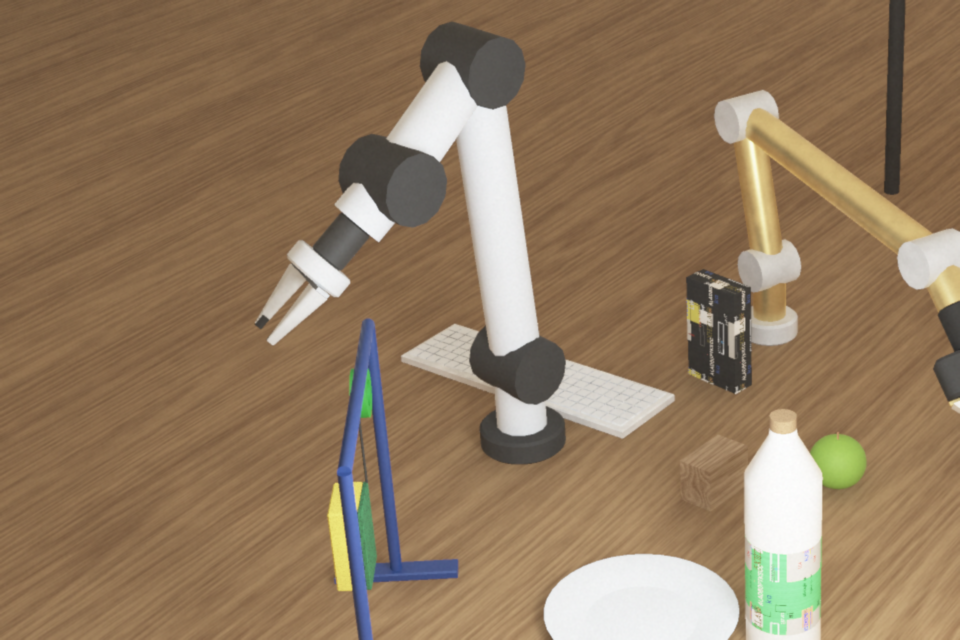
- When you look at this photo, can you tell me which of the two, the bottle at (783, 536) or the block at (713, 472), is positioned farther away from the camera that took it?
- the block
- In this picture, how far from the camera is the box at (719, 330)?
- about 2.7 m
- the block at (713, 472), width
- about 0.1 m
